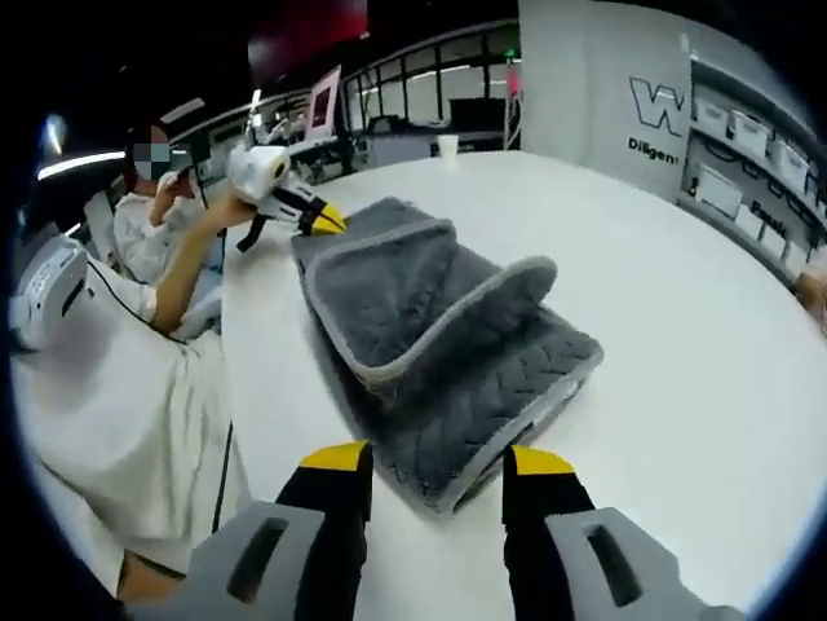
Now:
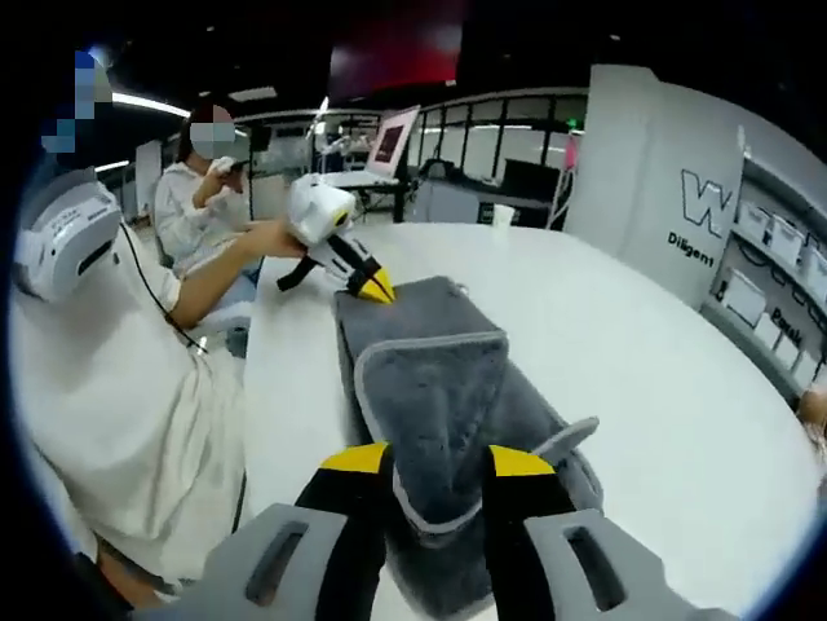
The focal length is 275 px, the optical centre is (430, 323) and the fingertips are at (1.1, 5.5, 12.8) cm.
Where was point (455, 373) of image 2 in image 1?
[403, 260]
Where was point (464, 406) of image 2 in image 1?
[414, 281]
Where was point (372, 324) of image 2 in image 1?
[326, 250]
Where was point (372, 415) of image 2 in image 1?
[326, 309]
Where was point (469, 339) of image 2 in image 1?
[413, 230]
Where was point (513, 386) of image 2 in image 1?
[468, 263]
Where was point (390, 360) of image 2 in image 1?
[339, 262]
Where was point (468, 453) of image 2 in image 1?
[422, 320]
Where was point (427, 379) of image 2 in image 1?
[375, 268]
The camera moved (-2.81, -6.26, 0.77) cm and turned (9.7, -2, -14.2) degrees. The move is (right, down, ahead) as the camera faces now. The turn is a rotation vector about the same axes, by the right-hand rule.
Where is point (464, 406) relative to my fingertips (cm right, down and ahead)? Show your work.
Match in image 1: (414, 281)
Lens distortion: small
Corrected for the turn = (414, 281) rotated by (-9.7, 2, 14.2) degrees = (429, 326)
Shift in y = 326 - 406 = -80 px
Pixels from centre = 326 - 323 = 3 px
Depth = (focal length * move down - pixels from centre * move ahead) / shift = (275 * (-6.26) - 3 * 0.77) / (-80) = (-1721.5 - 2.31) / (-80) = -1723.81 / (-80) = 21.5 cm
Right of the camera ≈ 2.7 cm
Down from the camera ≈ 6.8 cm
From the fingertips = (right, down, depth) - fingertips = (2.7, 6.8, 21.5) - (1.1, 5.5, 12.8) = (1.6, 1.3, 8.7) cm
Would the fingertips close on that exact spot? no
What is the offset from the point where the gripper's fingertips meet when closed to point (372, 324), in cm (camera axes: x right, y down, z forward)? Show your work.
Match in image 1: (326, 250)
Lens distortion: too large to triangulate
Depth ≈ 31.5 cm
Right of the camera ≈ -6.8 cm
Down from the camera ≈ 0.1 cm
From the fingertips = (right, down, depth) - fingertips = (-6.8, 0.1, 31.5) - (1.1, 5.5, 12.8) = (-7.9, -5.4, 18.7) cm
Would the fingertips close on that exact spot? no
